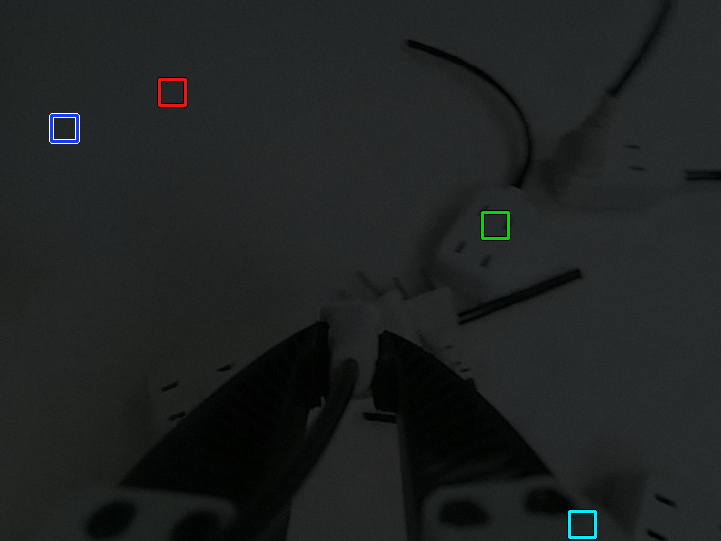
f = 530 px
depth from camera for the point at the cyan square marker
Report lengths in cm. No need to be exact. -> Looks like 7 centimeters.
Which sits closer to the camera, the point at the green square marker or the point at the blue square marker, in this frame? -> It's the point at the green square marker.
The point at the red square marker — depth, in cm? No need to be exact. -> Close to 30 centimeters.
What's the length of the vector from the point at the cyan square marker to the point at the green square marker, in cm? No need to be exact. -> Straight line: 16 centimeters.
